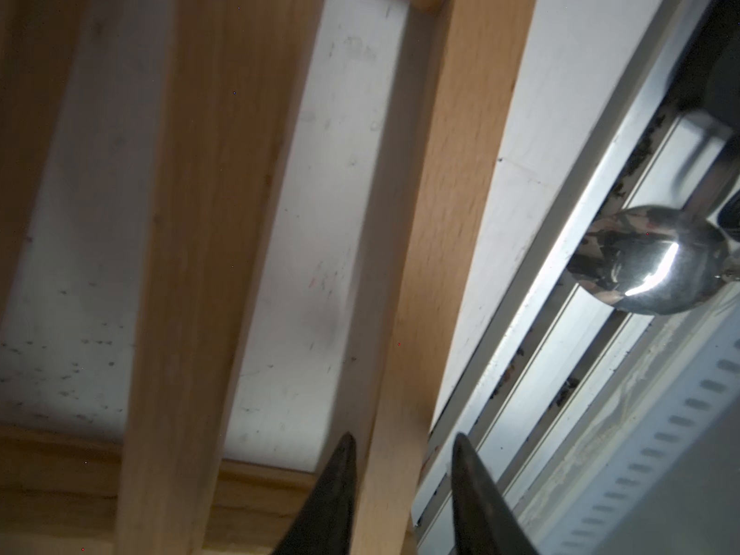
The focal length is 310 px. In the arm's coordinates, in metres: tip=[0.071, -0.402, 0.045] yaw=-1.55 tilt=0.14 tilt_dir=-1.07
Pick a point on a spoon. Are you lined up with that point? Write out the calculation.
Spoon: at (652, 261)
Spot straight below the gripper: (391, 370)
Offset right in the picture ~ 0.092 m
Offset up in the picture ~ 0.044 m
Picture right, in the arm's axes = (cos(yaw), sin(yaw)) = (cos(-1.55), sin(-1.55)) = (0.021, -1.000)
Picture up, in the arm's axes = (-sin(yaw), cos(yaw)) = (1.000, 0.021)
Move = offset right * picture right + offset up * picture up = 0.092 * (0.021, -1.000) + 0.044 * (1.000, 0.021) = (0.046, -0.091) m
Target = tip + move = (0.071, -0.402) + (0.046, -0.091) = (0.117, -0.493) m
Length of the move = sqrt(0.046**2 + (-0.091)**2) = 0.102 m
Lined up (within 0.02 m)? 0.102 >= 0.02, so no
